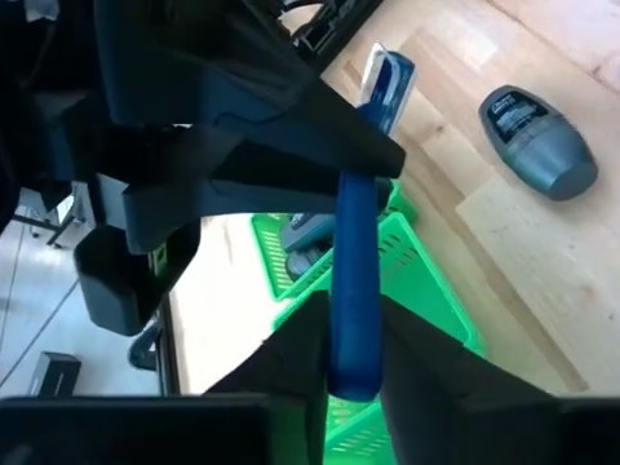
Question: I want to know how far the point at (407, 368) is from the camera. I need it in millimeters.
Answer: 76 millimeters

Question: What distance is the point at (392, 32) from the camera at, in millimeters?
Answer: 453 millimeters

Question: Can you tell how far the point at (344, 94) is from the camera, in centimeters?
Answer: 47.6 centimeters

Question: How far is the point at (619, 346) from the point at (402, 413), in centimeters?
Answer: 22.3 centimeters

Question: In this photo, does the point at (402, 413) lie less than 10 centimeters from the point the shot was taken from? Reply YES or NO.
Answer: YES

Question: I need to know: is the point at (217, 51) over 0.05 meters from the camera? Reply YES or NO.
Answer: YES

